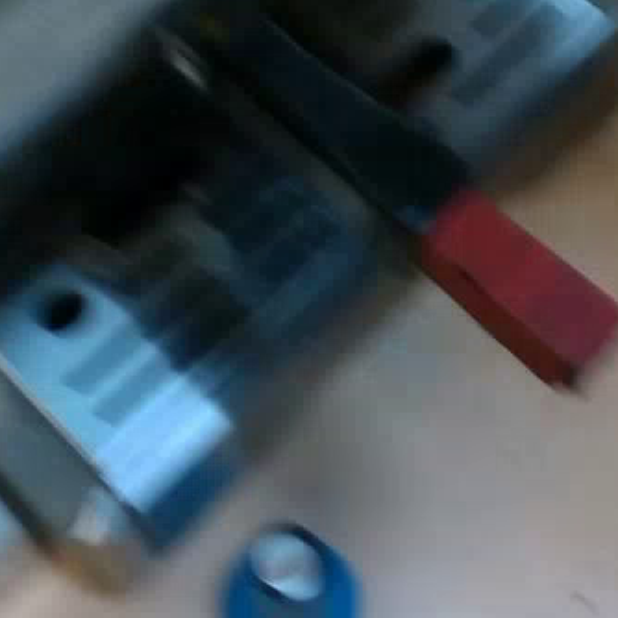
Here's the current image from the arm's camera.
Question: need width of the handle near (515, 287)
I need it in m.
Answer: Approx. 0.023 metres

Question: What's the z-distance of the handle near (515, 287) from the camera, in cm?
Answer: Approx. 25.6 centimetres

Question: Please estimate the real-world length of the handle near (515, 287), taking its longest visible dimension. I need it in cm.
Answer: Approx. 4.8 centimetres

